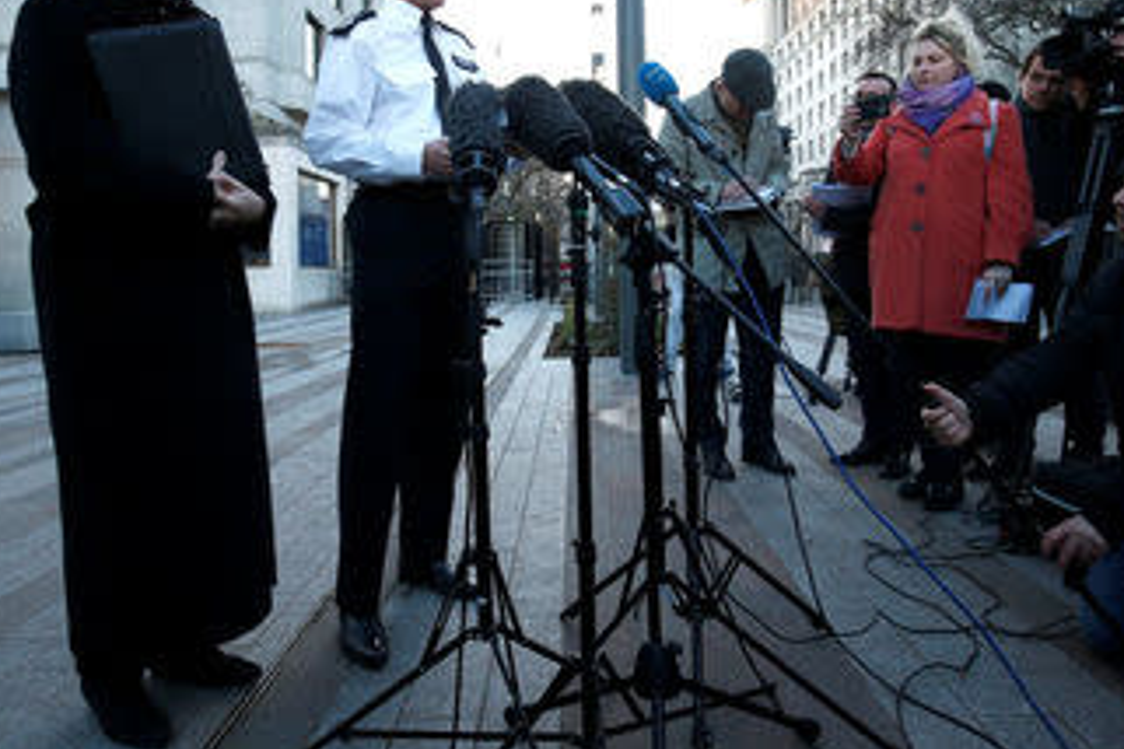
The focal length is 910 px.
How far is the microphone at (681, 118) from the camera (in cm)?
228.1
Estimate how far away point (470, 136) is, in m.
1.76
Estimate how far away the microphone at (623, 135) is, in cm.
201.8
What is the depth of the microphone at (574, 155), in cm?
177.3
